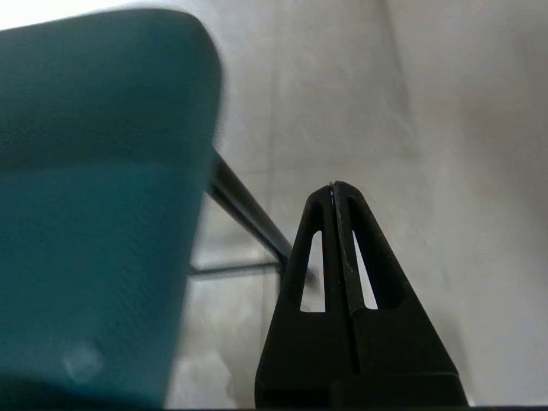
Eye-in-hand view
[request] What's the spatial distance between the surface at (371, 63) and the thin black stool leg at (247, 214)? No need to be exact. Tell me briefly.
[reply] Just about 82 cm.
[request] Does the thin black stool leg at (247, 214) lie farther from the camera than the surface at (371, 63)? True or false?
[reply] False
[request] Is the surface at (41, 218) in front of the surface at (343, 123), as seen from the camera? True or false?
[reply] True
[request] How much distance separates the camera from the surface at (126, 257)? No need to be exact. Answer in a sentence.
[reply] That's 18 cm.
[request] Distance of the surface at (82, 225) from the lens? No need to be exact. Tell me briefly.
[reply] 19 cm or so.
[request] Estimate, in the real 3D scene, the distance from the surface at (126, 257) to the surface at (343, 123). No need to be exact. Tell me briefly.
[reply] approx 89 cm
